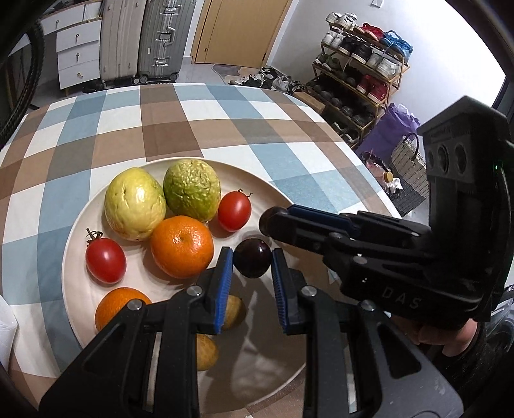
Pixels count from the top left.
How wide must the gripper open to fit around the dark plum located at x=252, y=265?
Answer: 2.4 cm
I need to know which is nearer the camera, the woven basket located at x=408, y=164 or the dark plum located at x=252, y=265.
Answer: the dark plum
What is the distance between the camera and the shoe rack located at x=360, y=80?
Answer: 109.2 cm
